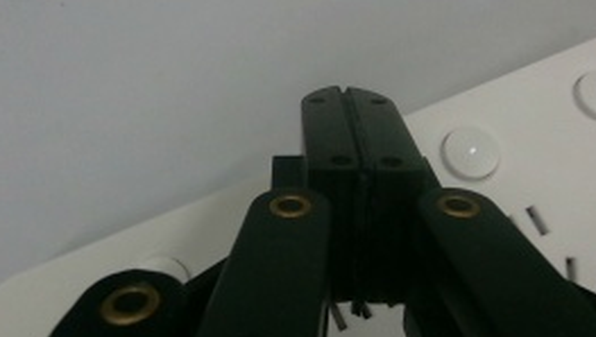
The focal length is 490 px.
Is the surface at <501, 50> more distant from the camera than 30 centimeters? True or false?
false
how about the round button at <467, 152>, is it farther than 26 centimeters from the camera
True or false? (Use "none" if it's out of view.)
false
